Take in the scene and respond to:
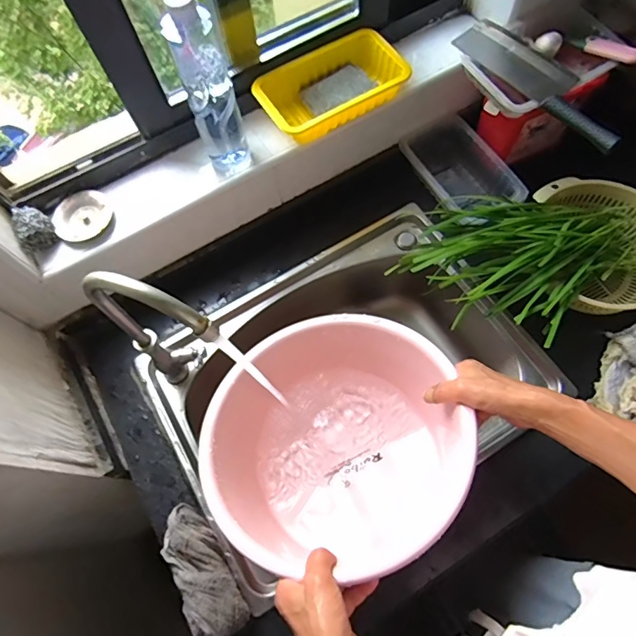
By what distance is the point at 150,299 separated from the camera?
44.0 centimetres

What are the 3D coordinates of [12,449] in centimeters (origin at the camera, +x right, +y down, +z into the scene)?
(-31.9, 13.8, 47.6)

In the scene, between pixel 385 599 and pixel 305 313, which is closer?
pixel 385 599

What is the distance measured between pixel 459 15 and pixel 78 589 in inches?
46.57

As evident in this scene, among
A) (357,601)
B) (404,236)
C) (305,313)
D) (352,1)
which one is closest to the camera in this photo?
(357,601)

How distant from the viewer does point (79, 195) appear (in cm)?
65.5

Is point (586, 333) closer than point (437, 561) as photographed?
No

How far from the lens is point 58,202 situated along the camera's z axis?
654 mm

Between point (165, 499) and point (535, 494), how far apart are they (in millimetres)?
523

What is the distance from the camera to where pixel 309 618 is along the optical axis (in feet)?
1.393

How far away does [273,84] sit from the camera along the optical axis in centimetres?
68.4

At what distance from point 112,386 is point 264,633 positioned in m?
0.414

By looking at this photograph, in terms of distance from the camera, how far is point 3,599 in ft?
2.258

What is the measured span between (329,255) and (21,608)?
2.429 feet

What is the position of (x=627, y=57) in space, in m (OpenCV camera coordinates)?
(0.438, -0.368, 0.644)

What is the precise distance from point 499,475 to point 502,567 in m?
0.271

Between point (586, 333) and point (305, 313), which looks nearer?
point (586, 333)

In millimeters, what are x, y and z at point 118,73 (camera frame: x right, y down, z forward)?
(-246, -301, 562)

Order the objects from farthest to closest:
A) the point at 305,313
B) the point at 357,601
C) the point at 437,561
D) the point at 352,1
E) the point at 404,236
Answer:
the point at 305,313 → the point at 404,236 → the point at 352,1 → the point at 437,561 → the point at 357,601

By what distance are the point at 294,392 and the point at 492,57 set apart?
59.2cm

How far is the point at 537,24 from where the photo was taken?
2.321ft

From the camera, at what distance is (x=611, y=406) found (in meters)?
0.641

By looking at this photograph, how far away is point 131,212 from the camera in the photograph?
66.4 cm
